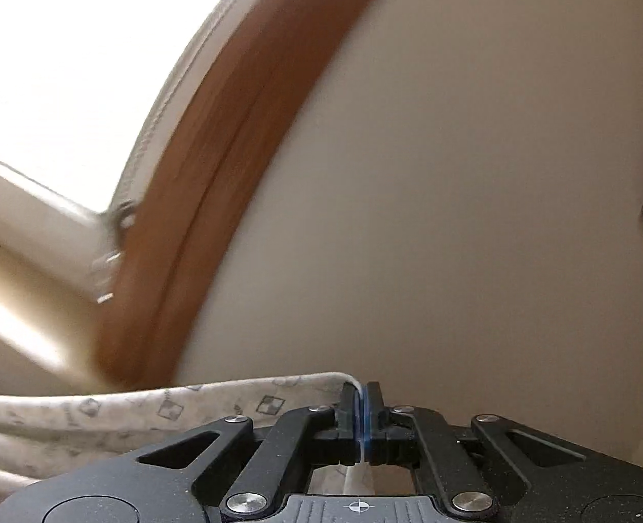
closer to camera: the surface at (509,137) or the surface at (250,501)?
the surface at (250,501)
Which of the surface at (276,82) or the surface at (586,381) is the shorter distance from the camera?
the surface at (276,82)
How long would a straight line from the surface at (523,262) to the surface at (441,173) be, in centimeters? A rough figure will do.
10 centimetres
